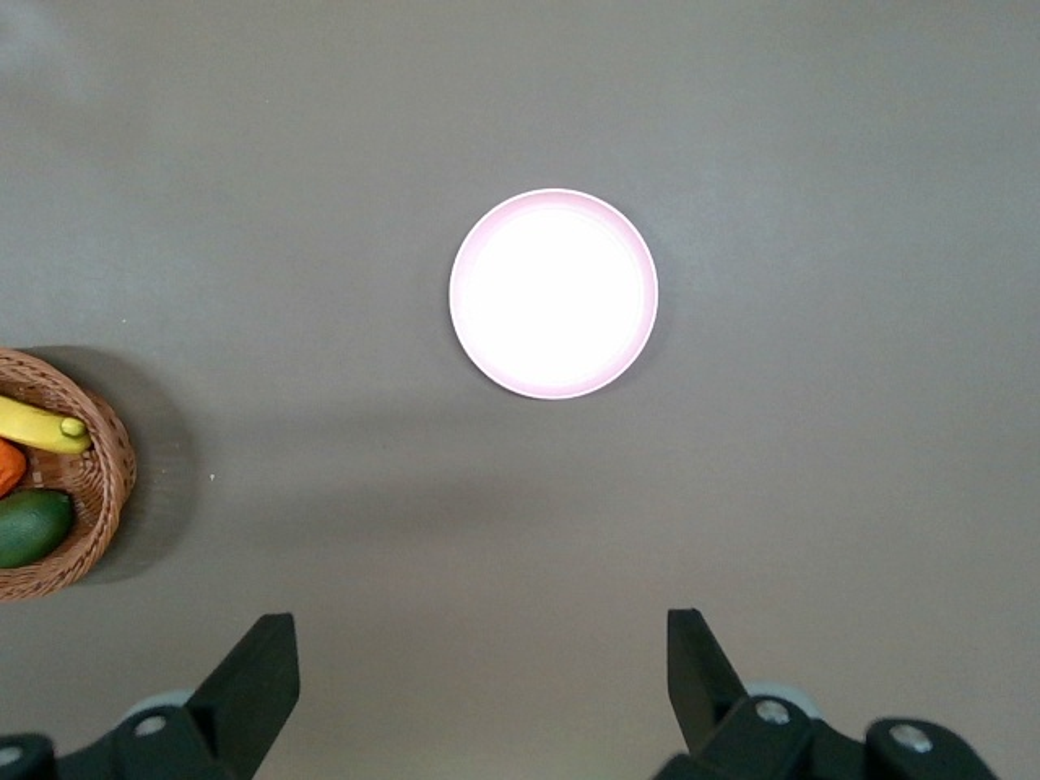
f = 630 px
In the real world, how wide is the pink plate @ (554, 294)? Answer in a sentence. Measured across, the pink plate @ (554, 294) comes to 0.195 m.
